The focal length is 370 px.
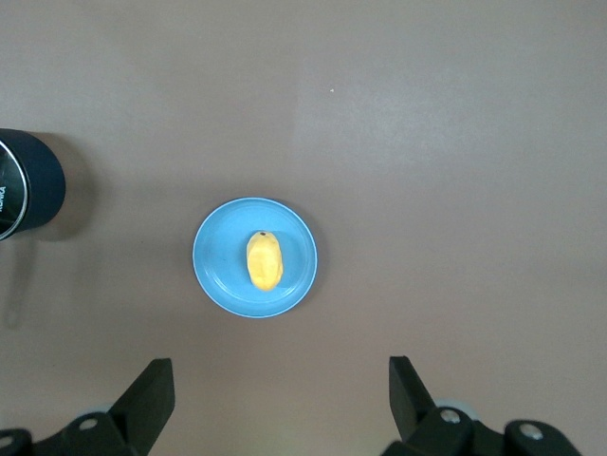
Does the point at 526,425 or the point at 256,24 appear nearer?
the point at 526,425

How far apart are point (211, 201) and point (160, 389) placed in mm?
471

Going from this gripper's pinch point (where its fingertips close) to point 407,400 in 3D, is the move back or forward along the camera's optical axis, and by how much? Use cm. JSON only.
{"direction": "back", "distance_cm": 4.3}

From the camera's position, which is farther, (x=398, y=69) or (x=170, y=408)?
(x=398, y=69)

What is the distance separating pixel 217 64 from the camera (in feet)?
1.780

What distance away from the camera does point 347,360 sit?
63.2 centimetres

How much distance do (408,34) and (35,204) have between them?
59.3 centimetres

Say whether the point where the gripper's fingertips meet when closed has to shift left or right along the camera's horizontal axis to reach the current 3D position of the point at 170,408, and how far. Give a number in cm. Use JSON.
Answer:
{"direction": "left", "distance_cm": 4.4}

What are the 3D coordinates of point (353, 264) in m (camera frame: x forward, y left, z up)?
(0.597, -0.077, -0.057)

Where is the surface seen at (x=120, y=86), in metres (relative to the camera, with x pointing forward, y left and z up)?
(0.555, 0.281, 0.217)

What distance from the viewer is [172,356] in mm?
644

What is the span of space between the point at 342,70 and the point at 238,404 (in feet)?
1.929

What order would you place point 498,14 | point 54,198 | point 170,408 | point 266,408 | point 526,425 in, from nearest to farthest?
1. point 526,425
2. point 170,408
3. point 498,14
4. point 54,198
5. point 266,408

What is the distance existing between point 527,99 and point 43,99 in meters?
0.734

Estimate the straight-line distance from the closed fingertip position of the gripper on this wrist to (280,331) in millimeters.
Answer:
477

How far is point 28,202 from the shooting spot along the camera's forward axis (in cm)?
51.4

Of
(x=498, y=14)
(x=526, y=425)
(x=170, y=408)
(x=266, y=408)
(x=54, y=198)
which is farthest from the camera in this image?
(x=266, y=408)

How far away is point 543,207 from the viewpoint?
566 mm

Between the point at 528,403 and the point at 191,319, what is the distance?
0.606 m

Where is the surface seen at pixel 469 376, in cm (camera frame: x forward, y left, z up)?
(63.0, -28.2, -25.4)

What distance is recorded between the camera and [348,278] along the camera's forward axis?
0.602 meters

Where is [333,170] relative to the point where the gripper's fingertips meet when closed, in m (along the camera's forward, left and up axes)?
(0.404, -0.054, 0.151)

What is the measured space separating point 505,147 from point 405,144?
5.91 inches

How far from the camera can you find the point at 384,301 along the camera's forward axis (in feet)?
1.994

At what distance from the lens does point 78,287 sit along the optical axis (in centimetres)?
62.5

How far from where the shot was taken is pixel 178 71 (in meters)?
0.547
